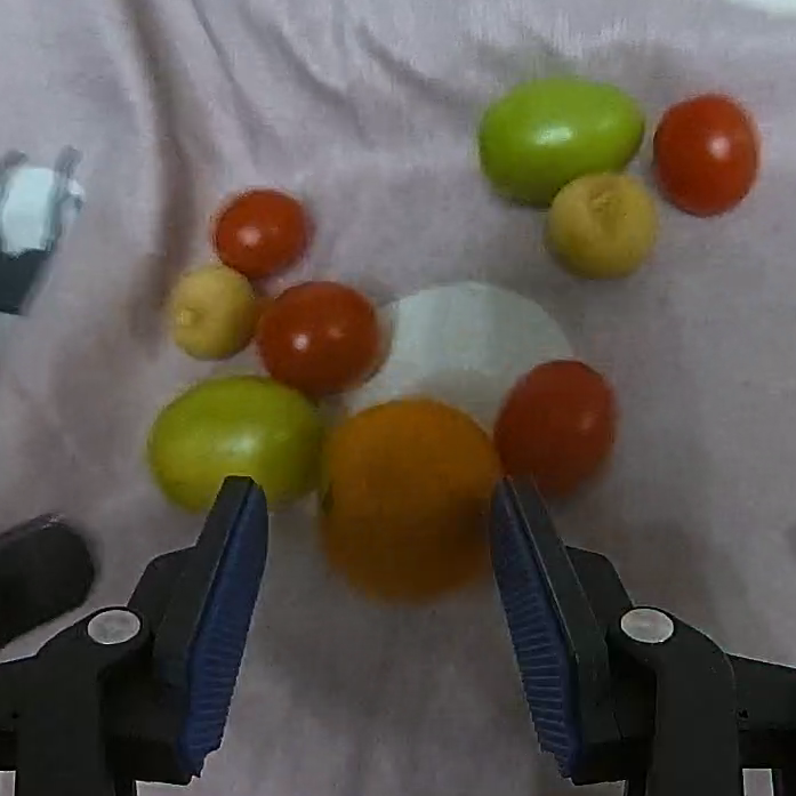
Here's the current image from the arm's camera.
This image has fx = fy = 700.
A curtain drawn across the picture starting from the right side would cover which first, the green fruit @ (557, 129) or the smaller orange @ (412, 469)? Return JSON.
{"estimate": "the green fruit"}
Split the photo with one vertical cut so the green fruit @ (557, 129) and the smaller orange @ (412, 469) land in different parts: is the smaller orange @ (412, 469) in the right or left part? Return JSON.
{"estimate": "left"}
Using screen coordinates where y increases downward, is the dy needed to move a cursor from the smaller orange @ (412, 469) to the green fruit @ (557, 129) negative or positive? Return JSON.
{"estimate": "negative"}
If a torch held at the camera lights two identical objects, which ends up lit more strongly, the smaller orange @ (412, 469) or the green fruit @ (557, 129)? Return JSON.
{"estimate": "the smaller orange"}
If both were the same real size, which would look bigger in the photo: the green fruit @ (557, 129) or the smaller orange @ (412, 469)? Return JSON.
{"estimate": "the smaller orange"}
